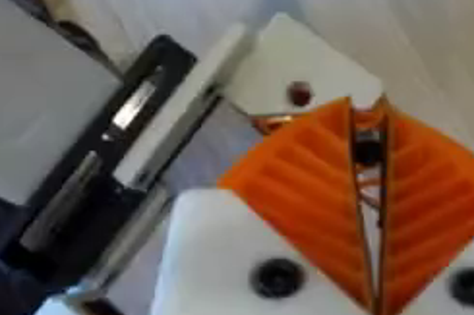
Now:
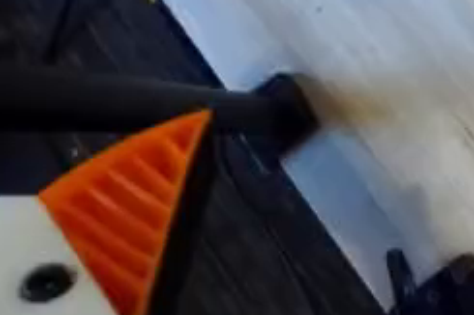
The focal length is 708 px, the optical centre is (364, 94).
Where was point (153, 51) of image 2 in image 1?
hidden
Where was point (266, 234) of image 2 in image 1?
out of view
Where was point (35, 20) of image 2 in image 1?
out of view
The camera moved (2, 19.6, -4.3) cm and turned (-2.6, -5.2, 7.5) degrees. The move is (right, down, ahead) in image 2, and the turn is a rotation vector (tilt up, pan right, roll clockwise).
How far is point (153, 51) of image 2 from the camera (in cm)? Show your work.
Same point in image 1: hidden, so can't triangulate
Depth ≈ 145.9 cm
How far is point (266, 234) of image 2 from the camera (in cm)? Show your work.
Same point in image 1: out of view, so can't triangulate
Depth ≈ 133.1 cm
